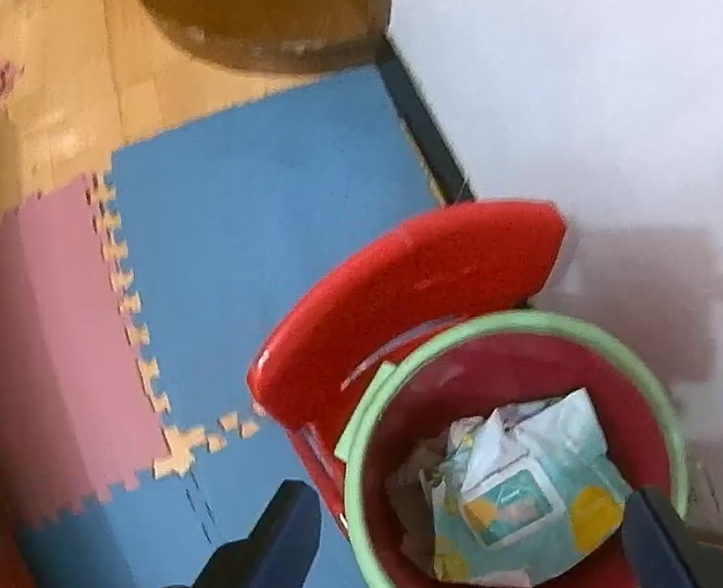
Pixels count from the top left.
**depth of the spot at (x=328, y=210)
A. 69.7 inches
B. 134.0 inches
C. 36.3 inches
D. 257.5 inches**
C

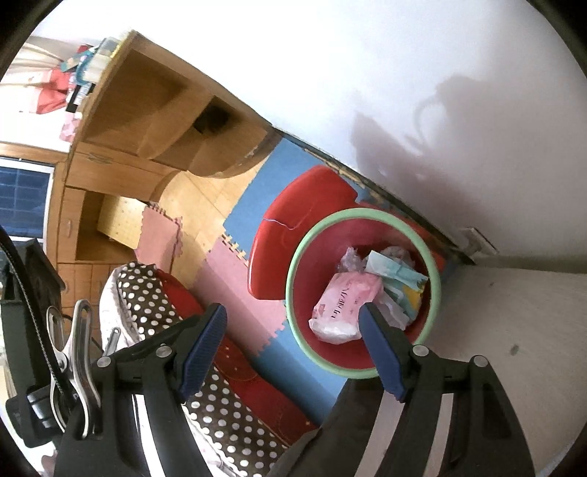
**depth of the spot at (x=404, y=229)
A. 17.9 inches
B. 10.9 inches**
B

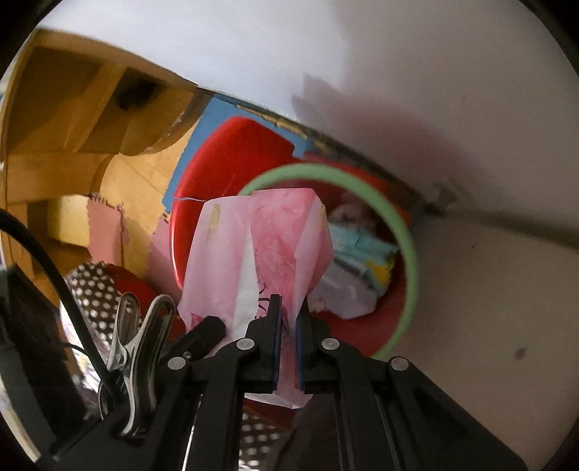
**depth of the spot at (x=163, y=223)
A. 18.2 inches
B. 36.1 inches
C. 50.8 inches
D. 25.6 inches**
B

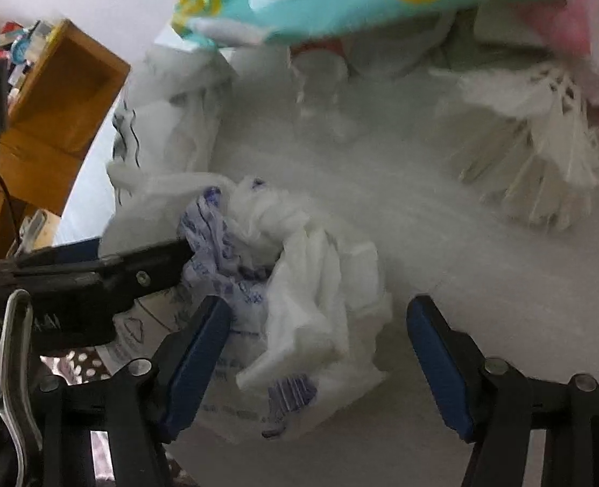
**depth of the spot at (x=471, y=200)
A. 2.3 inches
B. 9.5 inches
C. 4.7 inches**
C

